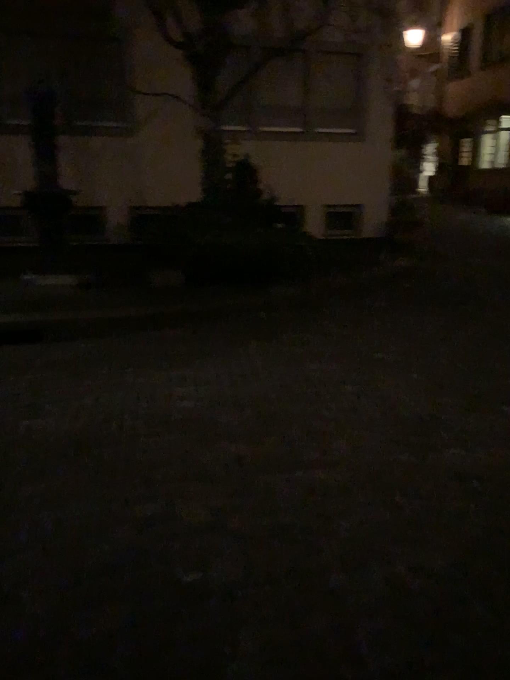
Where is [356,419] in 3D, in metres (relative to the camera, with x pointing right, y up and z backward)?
(0.57, -0.49, -3.18)

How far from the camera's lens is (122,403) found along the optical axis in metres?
3.37

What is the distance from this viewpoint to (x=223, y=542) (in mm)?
2113

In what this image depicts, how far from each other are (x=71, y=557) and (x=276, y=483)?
91cm

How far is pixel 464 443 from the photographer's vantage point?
115 inches

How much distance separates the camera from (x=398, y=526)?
7.29 ft

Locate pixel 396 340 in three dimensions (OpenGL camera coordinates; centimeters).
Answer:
(117, -6, -464)

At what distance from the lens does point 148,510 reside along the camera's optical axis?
2.31 meters

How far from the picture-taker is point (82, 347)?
176 inches

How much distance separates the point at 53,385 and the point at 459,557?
8.69 feet

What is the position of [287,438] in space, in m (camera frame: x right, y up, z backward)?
(0.17, -0.55, -2.95)

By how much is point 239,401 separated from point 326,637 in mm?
1835

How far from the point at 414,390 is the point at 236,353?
1.38m

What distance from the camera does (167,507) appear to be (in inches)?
91.7

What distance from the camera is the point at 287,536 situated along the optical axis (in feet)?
7.06

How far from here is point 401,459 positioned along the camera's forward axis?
2742mm

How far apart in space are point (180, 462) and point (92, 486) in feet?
1.38
